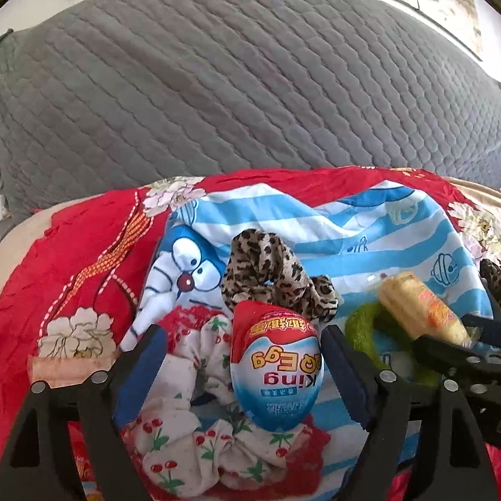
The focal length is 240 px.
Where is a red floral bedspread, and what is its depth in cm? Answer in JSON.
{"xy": [57, 289], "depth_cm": 19.4}
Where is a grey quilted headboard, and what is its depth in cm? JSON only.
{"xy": [231, 96], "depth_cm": 38.2}
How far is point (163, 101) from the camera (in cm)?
36.6
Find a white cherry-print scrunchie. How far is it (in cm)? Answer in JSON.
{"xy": [211, 443], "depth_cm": 8.0}
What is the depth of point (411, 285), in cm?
13.7
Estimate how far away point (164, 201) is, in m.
0.337
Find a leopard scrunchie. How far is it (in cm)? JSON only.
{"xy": [272, 270], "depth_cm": 13.6}
